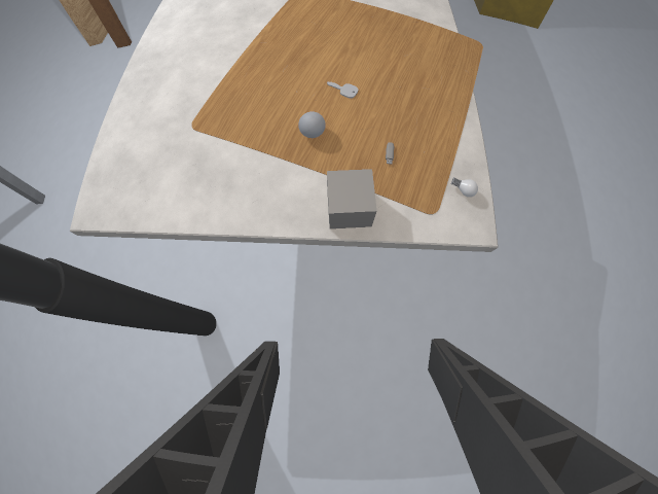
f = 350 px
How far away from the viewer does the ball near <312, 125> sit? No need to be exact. In camera coordinates, the ball near <312, 125> has a depth of 0.47 m.
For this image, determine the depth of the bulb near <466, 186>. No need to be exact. From where the picture was taken, the bulb near <466, 186> is about 0.46 m away.
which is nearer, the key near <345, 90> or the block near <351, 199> Measured from the camera, the closer of the key near <345, 90> and the block near <351, 199> is the block.
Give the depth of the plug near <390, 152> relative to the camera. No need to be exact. The plug near <390, 152> lies at roughly 0.49 m from the camera.
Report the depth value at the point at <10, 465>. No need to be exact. From where the picture was taken, the point at <10, 465> is about 0.97 m away.
